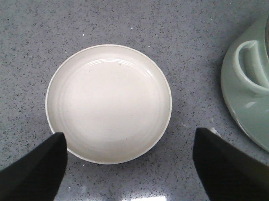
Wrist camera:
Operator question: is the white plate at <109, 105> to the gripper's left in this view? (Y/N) Y.
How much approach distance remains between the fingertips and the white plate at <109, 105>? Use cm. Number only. 21.5
